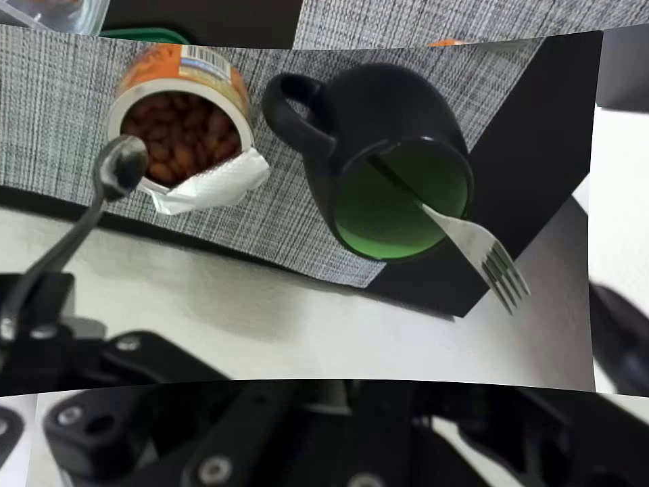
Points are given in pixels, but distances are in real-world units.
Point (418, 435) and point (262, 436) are 3.0 centimetres apart.
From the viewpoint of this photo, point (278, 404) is 10.0 centimetres away.
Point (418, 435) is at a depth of 8.0 centimetres.
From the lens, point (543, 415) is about 8.7 centimetres away.
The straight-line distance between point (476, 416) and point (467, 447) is 2.1 centimetres.
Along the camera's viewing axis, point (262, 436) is 9.3 centimetres out.
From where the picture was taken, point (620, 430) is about 8.2 centimetres away.
